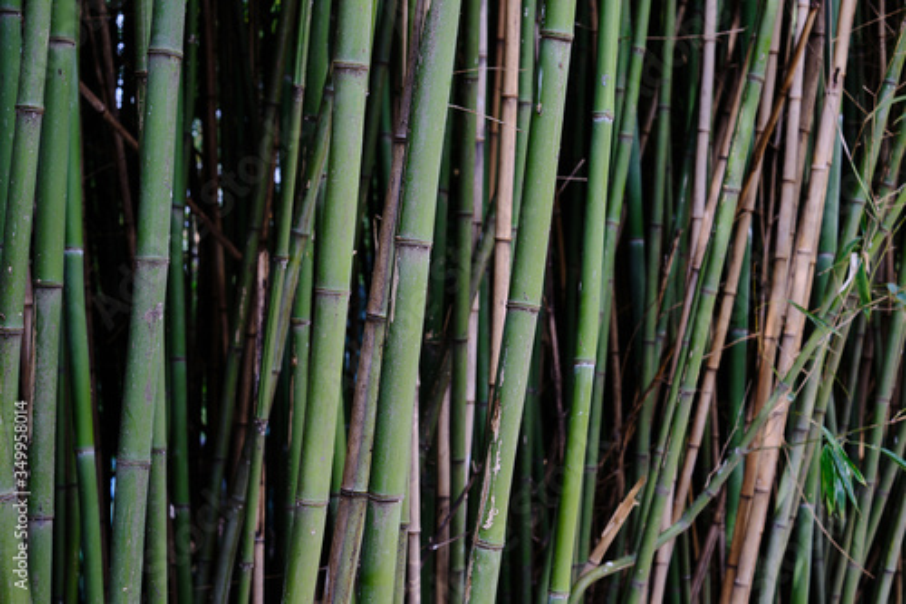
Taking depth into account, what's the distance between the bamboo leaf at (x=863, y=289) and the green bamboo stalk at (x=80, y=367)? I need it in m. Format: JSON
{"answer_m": 1.77}
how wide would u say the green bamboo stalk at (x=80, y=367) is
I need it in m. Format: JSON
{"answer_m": 0.03}
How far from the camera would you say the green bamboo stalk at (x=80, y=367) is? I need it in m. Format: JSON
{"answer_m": 2.48}
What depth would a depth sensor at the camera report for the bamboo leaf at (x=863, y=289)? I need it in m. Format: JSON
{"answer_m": 3.00}
